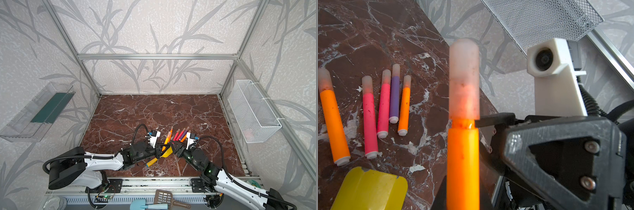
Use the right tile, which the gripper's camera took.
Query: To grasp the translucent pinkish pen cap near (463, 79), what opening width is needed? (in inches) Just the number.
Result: 0.6
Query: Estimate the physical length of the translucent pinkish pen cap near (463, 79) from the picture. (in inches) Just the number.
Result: 1.4
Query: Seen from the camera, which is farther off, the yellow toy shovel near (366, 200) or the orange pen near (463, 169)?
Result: yellow toy shovel
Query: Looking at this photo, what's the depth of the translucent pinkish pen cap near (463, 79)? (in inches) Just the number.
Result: 2.6
